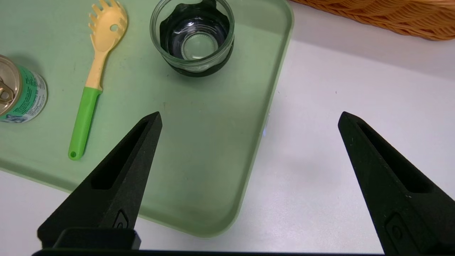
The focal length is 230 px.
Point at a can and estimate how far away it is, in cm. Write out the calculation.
Location: (21, 96)
Edge pixels: (24, 67), (24, 122)
Apparent span = 122 − 67 = 55 px
True span ≈ 5.6 cm
Depth = focal length × true span ÷ apparent span = 230 × 5.6 ÷ 55 = 23.4 cm
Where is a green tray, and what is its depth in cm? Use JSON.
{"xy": [220, 149], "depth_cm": 24.1}
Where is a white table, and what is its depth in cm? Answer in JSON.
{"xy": [320, 142], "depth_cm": 24.2}
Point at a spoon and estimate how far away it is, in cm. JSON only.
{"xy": [97, 67], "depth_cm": 24.1}
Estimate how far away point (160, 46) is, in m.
0.206
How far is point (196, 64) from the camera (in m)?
0.208
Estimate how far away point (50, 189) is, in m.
0.241
